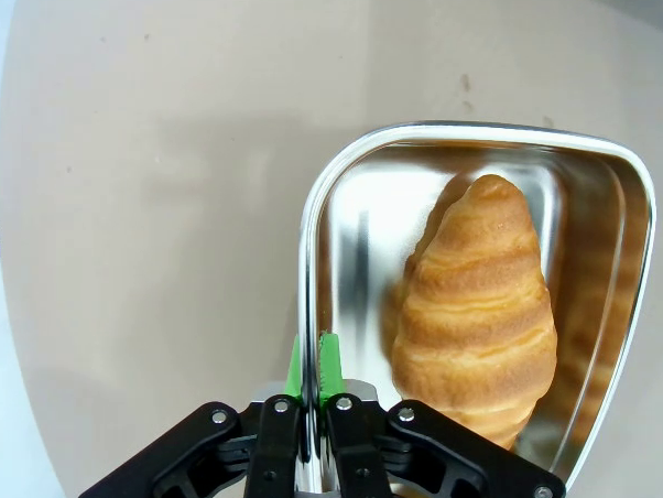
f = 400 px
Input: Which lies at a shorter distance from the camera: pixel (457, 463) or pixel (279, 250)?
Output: Should be pixel (457, 463).
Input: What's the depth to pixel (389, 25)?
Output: Its depth is about 19.9 cm.
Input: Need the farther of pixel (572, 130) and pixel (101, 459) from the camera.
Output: pixel (101, 459)
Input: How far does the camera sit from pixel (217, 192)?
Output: Its depth is about 21.5 cm.
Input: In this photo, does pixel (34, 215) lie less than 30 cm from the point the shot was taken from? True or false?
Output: true
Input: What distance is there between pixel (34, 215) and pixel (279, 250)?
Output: Roughly 17.2 cm.
